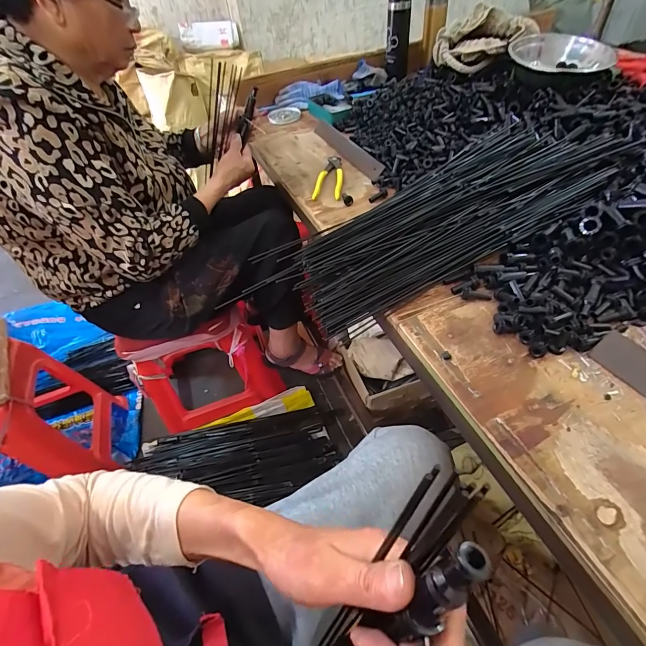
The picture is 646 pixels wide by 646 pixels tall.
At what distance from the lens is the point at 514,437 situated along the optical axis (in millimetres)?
370

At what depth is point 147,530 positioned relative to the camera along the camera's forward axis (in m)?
0.310

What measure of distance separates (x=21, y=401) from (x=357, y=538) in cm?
98.9

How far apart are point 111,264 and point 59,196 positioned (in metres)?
0.129

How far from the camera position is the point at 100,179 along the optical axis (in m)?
0.581

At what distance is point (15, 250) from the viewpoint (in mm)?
670

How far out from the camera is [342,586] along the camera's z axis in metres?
0.194

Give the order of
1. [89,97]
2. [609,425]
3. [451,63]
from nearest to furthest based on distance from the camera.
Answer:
[609,425], [89,97], [451,63]

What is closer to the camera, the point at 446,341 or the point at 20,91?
the point at 446,341

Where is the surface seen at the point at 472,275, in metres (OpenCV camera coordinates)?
(0.211, -0.067, 0.510)

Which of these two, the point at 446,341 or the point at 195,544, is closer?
the point at 195,544

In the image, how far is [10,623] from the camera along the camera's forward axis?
17.3 cm

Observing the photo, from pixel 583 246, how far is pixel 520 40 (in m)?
0.659

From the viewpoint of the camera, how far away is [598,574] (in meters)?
0.294

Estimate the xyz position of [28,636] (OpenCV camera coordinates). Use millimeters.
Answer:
(-143, 152, 176)

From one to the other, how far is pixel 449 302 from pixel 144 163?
615mm

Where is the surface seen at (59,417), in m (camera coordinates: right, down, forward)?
(-0.906, 0.326, 1.243)

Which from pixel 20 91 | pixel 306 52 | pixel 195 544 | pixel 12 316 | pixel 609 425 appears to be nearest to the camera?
pixel 195 544

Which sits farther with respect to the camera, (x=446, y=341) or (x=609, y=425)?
(x=446, y=341)

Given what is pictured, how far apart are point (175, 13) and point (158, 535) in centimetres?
274.6

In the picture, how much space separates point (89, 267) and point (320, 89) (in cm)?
78.6

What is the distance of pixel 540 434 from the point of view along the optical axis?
368mm

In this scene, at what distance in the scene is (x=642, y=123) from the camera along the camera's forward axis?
65.7 cm
